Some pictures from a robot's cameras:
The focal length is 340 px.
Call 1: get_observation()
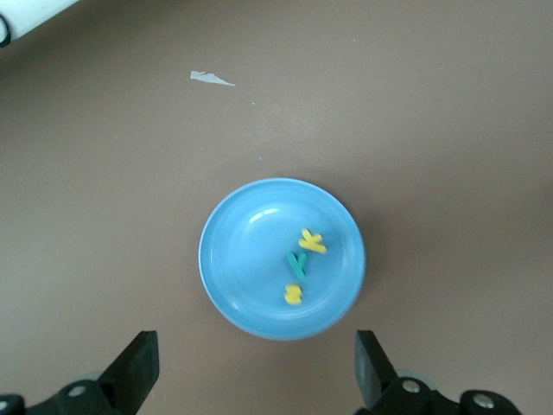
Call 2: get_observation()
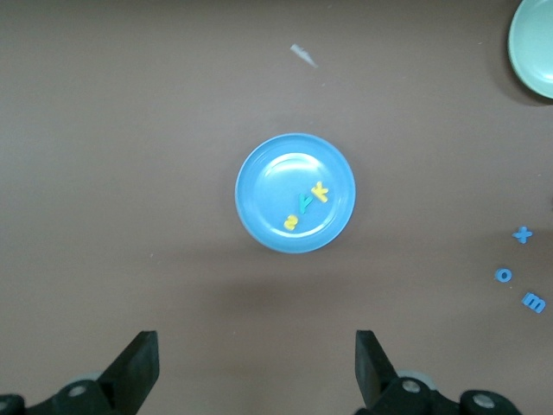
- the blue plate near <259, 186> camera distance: 22.2 inches.
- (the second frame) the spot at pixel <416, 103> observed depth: 22.1 inches.
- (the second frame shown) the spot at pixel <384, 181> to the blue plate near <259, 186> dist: 8.4 inches.
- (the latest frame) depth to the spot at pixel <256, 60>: 21.7 inches.
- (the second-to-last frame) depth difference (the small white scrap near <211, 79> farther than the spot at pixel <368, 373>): 10.5 inches.
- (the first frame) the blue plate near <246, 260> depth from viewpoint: 16.4 inches.
